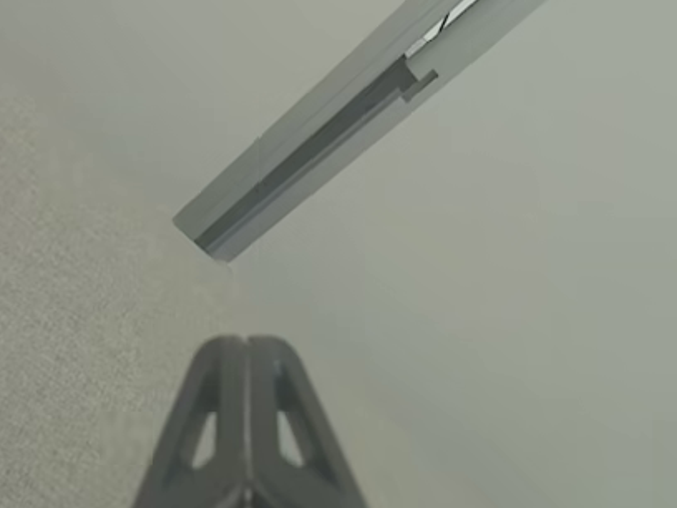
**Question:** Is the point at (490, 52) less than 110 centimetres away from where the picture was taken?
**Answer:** Yes

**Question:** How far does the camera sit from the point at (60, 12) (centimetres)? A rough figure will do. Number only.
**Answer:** 67

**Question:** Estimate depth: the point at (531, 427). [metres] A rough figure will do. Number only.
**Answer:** 0.88

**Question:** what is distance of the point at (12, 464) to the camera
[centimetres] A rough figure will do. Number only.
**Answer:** 23

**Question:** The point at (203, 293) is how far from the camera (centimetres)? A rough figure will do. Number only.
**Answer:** 41

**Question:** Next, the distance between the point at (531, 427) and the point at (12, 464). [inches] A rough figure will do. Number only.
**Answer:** 29

